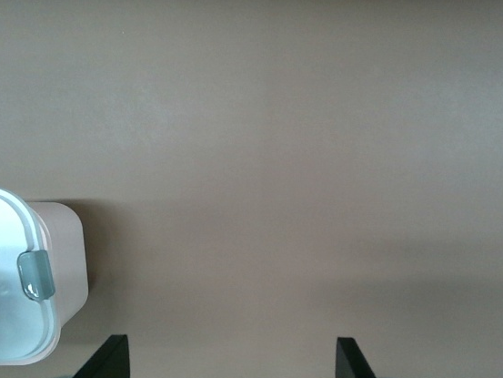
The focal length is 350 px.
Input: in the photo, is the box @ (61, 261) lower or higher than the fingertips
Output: higher
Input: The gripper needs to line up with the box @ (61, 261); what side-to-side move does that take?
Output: left by 26.9cm
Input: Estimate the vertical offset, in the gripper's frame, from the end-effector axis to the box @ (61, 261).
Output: down by 4.1cm
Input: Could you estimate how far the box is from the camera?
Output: 49.8cm
